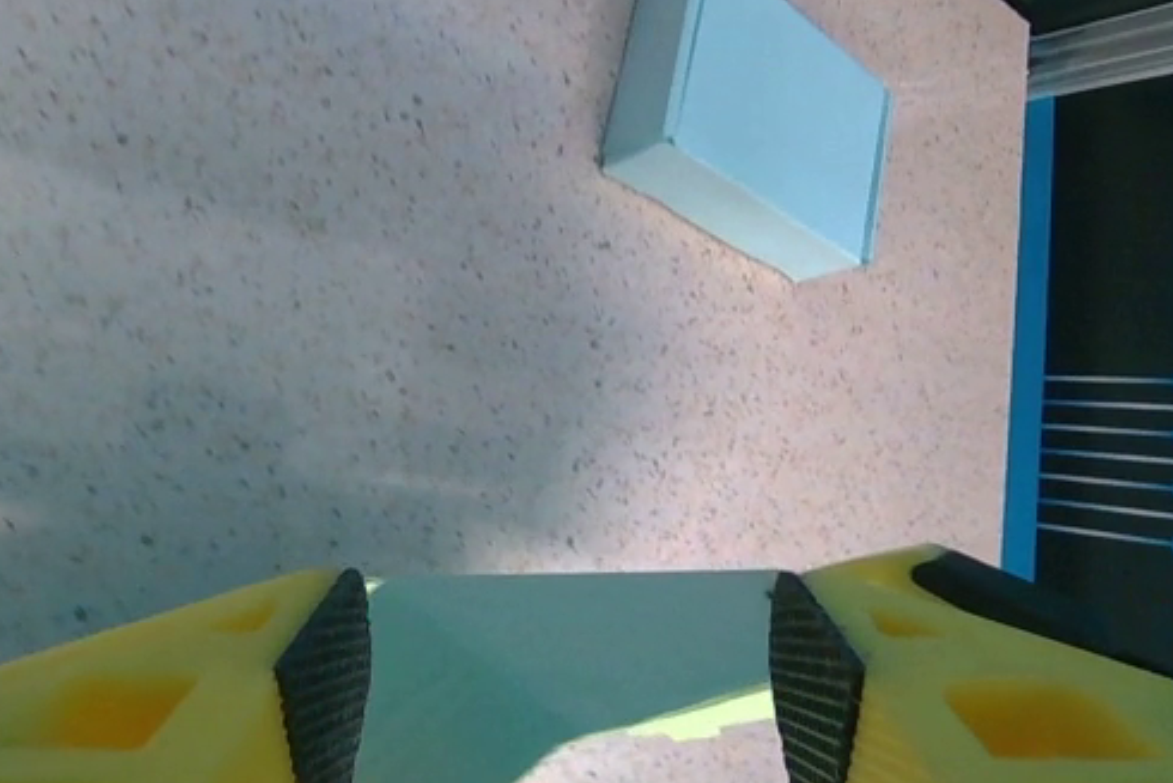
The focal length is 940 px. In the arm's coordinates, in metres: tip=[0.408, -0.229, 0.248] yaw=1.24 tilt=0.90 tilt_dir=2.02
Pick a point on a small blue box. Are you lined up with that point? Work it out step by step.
Small blue box: pixel (750, 108)
Spot straight below the gripper: (34, 457)
Error right in the picture ≈ 0.268 m
Error up in the picture ≈ 0.145 m
Picture right, in the arm's axes = (cos(yaw), sin(yaw)) = (cos(1.24), sin(1.24)) = (0.325, 0.946)
Picture up, in the arm's axes = (-sin(yaw), cos(yaw)) = (-0.946, 0.325)
Move = error right * picture right + error up * picture up = 0.268 * (0.325, 0.946) + 0.145 * (-0.946, 0.325) = (-0.050, 0.301) m
Target = tip + move = (0.408, -0.229) + (-0.050, 0.301) = (0.358, 0.072) m
Length of the move = sqrt((-0.050)^2 + 0.301^2) = 0.305 m
Lined up (within 0.02 m)? 0.305 >= 0.02, so no
